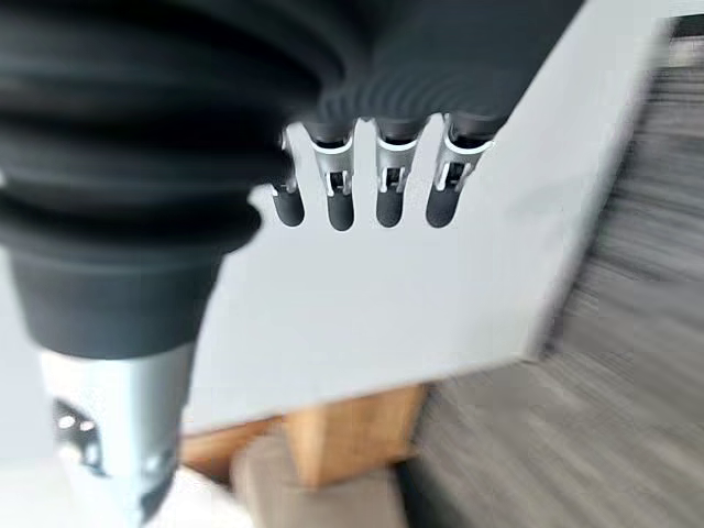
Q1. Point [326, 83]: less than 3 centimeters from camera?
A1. No

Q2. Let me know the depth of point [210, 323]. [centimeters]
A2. Looks like 33.6 centimeters.

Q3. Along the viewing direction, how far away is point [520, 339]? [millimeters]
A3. Approximately 623 millimeters.

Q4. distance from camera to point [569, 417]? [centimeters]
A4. Depth: 63.1 centimeters.

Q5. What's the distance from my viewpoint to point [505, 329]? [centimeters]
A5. About 58.5 centimeters from the camera.

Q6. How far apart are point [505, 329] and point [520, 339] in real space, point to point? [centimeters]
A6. My estimate is 6.4 centimeters.

